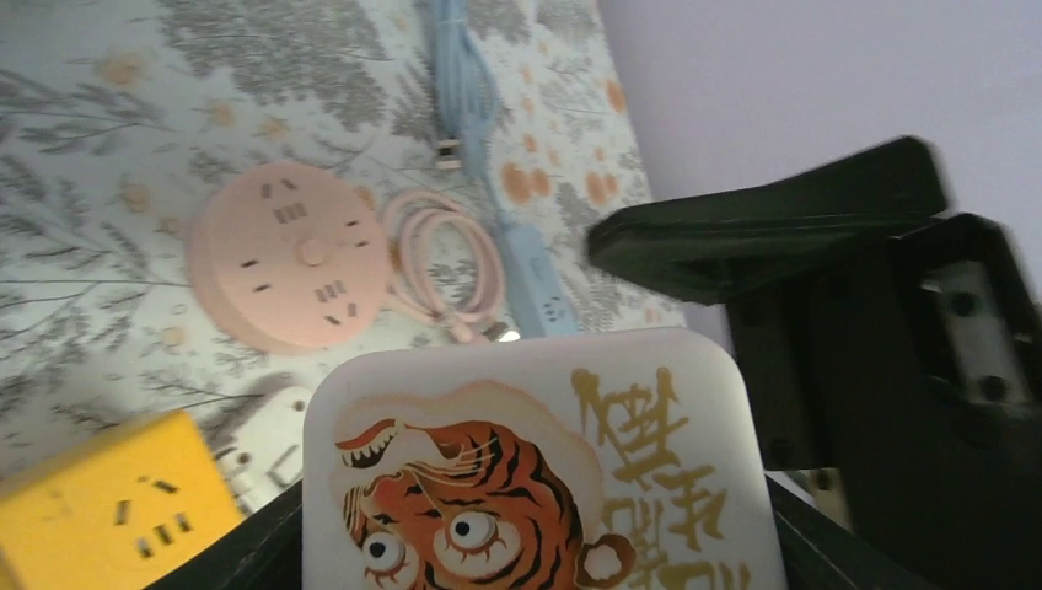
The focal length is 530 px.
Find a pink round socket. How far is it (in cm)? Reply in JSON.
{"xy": [294, 255], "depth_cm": 27.4}
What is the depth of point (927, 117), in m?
0.58
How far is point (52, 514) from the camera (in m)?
0.16
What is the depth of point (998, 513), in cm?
10.8
